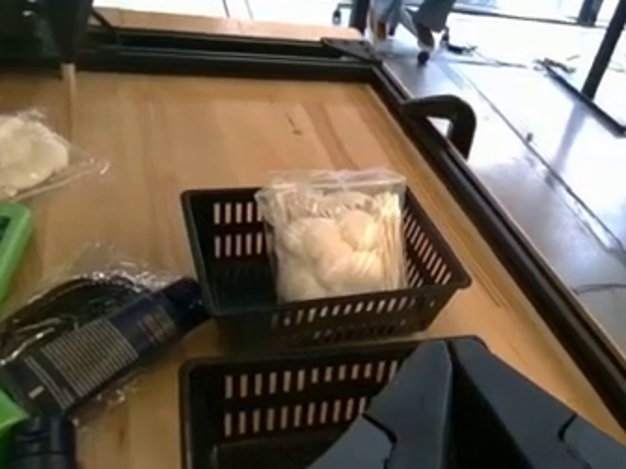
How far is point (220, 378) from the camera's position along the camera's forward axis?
28.8cm

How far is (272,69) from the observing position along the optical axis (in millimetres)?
678

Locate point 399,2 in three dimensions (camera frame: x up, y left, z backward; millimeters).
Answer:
(1101, -421, -2882)

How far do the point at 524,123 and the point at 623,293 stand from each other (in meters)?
1.182

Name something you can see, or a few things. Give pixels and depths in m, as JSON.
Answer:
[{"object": "white packet", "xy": [332, 248], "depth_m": 0.364}]

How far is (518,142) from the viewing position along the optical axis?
101.10 inches

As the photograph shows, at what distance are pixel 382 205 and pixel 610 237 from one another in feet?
6.393

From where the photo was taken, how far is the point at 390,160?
1.868 feet

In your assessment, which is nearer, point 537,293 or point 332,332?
point 332,332

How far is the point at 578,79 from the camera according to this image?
326.3 centimetres

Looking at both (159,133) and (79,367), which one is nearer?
(79,367)

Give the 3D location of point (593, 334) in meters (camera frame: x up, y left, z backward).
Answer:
(-0.067, -0.189, -0.383)

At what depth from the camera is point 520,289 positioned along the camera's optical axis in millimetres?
437

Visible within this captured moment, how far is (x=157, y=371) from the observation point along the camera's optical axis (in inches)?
13.50

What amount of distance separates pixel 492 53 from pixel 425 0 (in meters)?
0.676

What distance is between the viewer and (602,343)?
0.376 meters

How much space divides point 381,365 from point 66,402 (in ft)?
0.498

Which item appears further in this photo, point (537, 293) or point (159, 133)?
point (159, 133)
